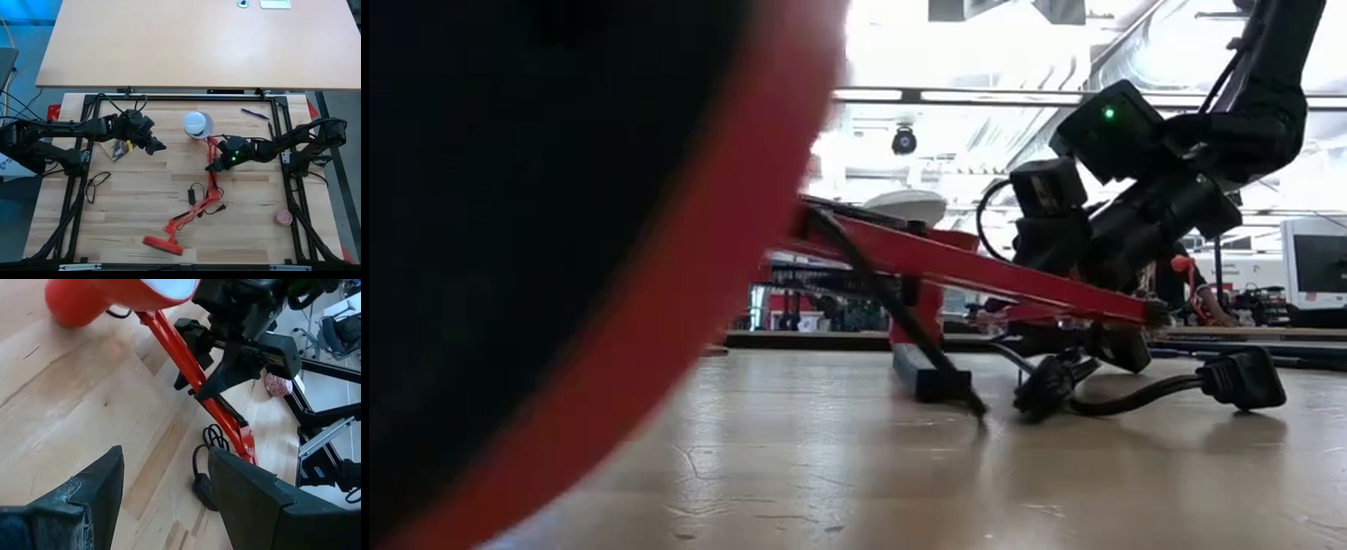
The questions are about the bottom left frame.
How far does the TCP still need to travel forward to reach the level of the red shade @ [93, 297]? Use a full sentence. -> Moving straight along its axis, the tool tip reaches the level of the red shade @ [93, 297] after 141 mm.
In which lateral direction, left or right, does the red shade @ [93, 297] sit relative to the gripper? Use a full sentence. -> To bring the tool in line with the red shade @ [93, 297], nudge it left.
